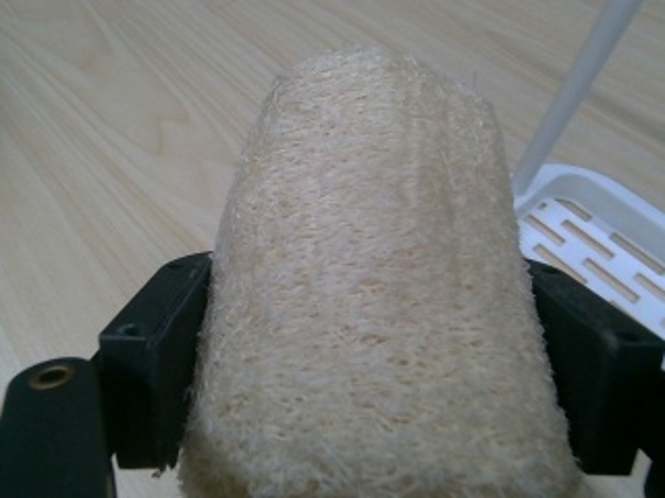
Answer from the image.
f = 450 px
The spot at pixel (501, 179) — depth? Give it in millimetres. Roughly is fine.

Roughly 74 mm.

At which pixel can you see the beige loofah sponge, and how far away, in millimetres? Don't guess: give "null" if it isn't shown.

(370, 301), 55 mm

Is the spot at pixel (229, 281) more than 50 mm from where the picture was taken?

yep

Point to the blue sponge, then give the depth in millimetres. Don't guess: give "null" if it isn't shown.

null

